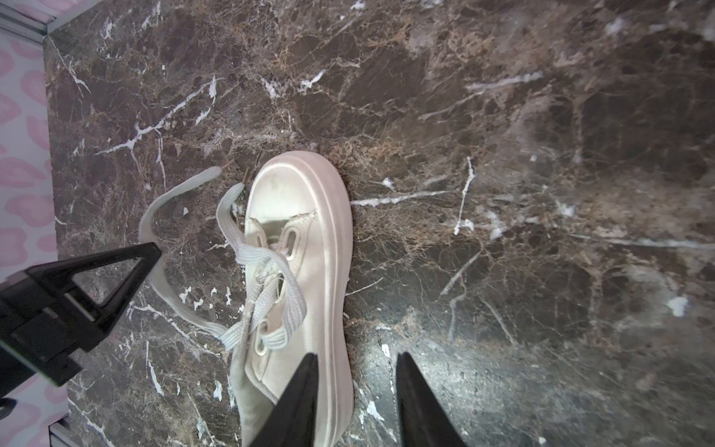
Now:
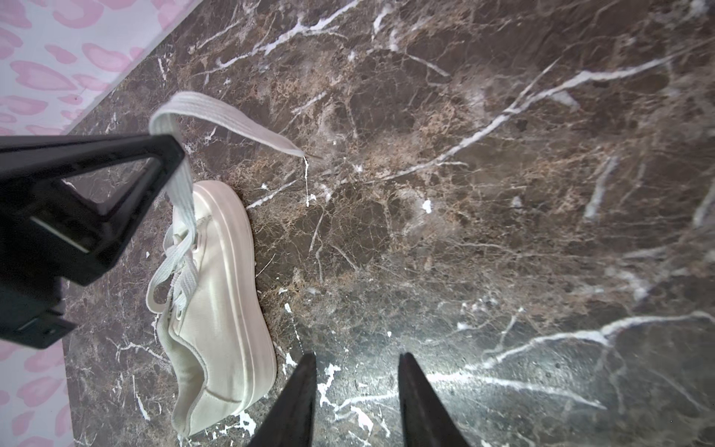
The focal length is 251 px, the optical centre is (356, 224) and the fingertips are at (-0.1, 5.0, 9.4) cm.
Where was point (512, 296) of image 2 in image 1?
out of view
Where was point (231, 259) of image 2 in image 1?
[333, 278]
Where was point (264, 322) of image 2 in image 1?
[347, 356]
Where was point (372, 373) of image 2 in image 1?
out of view
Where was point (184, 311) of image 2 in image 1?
[271, 348]
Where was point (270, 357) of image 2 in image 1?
[349, 402]
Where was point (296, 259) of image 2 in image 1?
[416, 296]
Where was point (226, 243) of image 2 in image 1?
[331, 255]
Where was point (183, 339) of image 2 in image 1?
[266, 387]
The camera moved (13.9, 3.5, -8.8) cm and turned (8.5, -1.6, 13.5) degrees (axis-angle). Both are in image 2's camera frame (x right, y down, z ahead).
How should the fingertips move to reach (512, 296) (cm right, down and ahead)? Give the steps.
Match in image 1: out of view, so can't triangulate
Estimated depth: about 20.0 cm
Right of the camera: about 12.5 cm
Down from the camera: about 5.4 cm
From the fingertips = (right, down, depth) - fingertips = (12.5, 5.4, 20.0) - (-0.1, 5.0, 9.4) = (12.6, 0.4, 10.6) cm
Between the fingers? no
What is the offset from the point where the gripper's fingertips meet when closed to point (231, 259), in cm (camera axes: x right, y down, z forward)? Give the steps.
Match in image 1: (333, 278)
Lens distortion: small
Corrected for the turn = (333, 278) rotated by (-8.5, 1.6, -13.5) degrees = (357, 321)
Parallax in x = 357 - 231 = 126 px
Pixels from centre = 357 - 356 = 1 px
Depth = (focal length * move right - pixels from centre * move ahead) / parallax = (251 * 13.9 - 1 * (-8.8)) / 126 = (3488.9 - (-8.8)) / 126 = 3497.7 / 126 = 27.8 cm
Right of the camera: about -13.9 cm
Down from the camera: about 3.6 cm
From the fingertips = (right, down, depth) - fingertips = (-13.9, 3.6, 27.8) - (-0.1, 5.0, 9.4) = (-13.8, -1.4, 18.4) cm
Between the fingers? no
